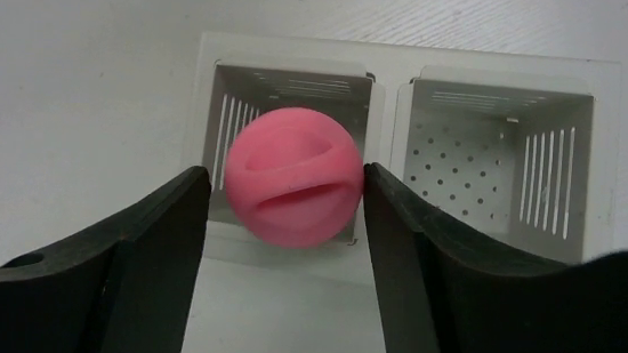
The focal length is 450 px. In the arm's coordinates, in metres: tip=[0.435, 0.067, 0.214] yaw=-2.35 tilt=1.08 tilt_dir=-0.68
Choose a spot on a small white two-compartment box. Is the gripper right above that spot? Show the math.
Small white two-compartment box: pixel (502, 139)
Where the gripper would land: (285, 173)
Offset right in the picture ≈ 0.107 m
Offset up in the picture ≈ 0.028 m
Picture right, in the arm's axes = (cos(yaw), sin(yaw)) = (cos(-2.35), sin(-2.35)) = (-0.703, -0.711)
Picture up, in the arm's axes = (-sin(yaw), cos(yaw)) = (0.711, -0.703)
Move = offset right × picture right + offset up × picture up = 0.107 × (-0.703, -0.711) + 0.028 × (0.711, -0.703) = (-0.055, -0.096) m
Goal = tip + move = (0.435, 0.067) + (-0.055, -0.096) = (0.380, -0.029) m
Length of the move = √((-0.055)² + (-0.096)²) = 0.111 m
Lined up (within 0.02 m)? 0.111 ≥ 0.02, so no
